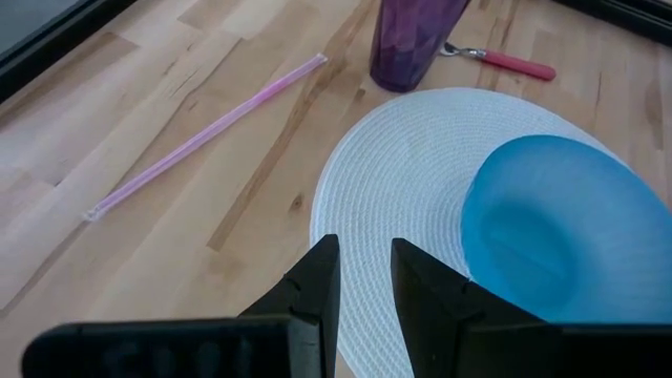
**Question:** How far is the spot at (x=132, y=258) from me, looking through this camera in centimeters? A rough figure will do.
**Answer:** 26 centimeters

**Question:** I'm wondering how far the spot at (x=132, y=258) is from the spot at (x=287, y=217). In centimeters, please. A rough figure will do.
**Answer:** 12 centimeters

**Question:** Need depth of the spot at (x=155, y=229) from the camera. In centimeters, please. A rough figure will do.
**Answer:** 27 centimeters

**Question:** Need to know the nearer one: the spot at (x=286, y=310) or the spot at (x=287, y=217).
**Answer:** the spot at (x=286, y=310)

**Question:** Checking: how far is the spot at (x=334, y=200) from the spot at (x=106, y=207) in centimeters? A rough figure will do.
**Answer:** 19 centimeters

